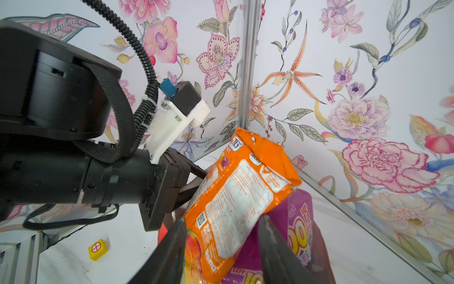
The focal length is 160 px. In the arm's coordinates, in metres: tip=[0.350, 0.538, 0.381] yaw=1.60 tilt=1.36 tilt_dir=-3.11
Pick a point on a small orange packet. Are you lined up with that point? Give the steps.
Small orange packet: pixel (253, 178)
Where the gripper would land, going straight down: (223, 254)
Offset right in the picture ≈ 0.026 m
Offset up in the picture ≈ 0.047 m
Picture right, in the arm's axes = (cos(yaw), sin(yaw)) = (cos(1.60), sin(1.60)) = (-0.029, 1.000)
Picture up, in the arm's axes = (-sin(yaw), cos(yaw)) = (-1.000, -0.029)
Move = offset right * picture right + offset up * picture up = 0.026 * (-0.029, 1.000) + 0.047 * (-1.000, -0.029) = (-0.048, 0.025) m
Target = tip + move = (0.350, 0.538) + (-0.048, 0.025) = (0.302, 0.563) m
Length of the move = sqrt((-0.048)^2 + 0.025^2) = 0.054 m
Lined up (within 0.02 m)? 0.054 >= 0.02, so no
